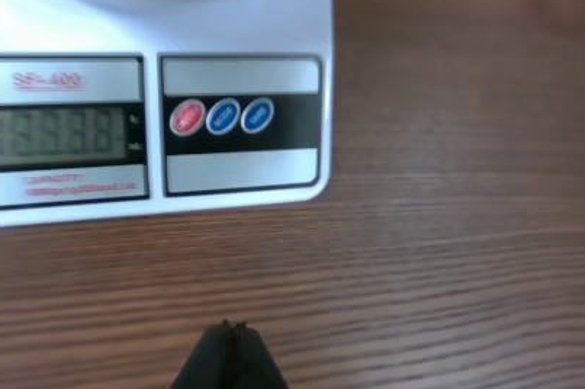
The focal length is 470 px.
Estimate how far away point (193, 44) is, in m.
0.181
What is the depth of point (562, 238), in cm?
27.0
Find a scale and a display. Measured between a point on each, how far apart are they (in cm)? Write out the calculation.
Scale: pixel (147, 111), depth ≈ 18.1 cm
Display: pixel (60, 134), depth ≈ 17.4 cm
Offset in the image plane ≈ 3.2 cm
Depth offset = 18.1 - 17.4 = 0.7 cm
Straight-line distance = √(offset in the image plane² + depth offset²) = √(3.2² + 0.7²) = 3.3 cm
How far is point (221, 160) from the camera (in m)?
0.193
